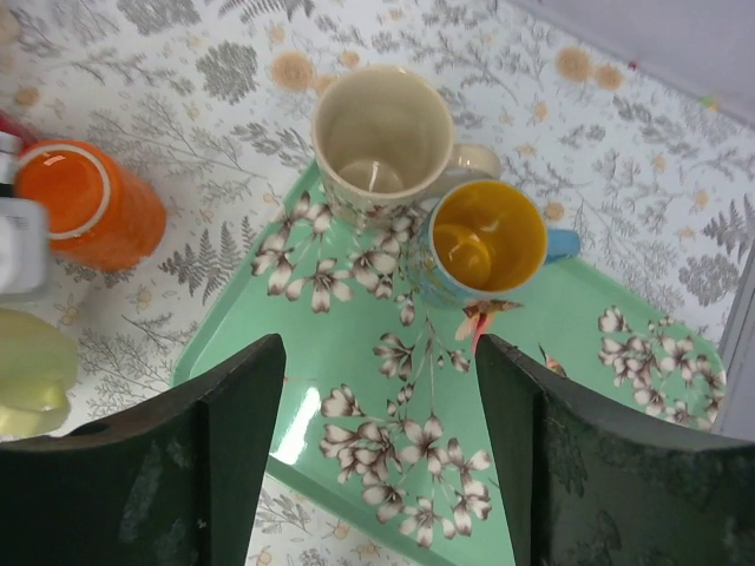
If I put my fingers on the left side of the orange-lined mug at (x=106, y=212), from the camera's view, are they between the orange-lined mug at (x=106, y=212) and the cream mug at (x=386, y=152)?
No.

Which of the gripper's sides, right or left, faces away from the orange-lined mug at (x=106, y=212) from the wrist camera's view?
Right.

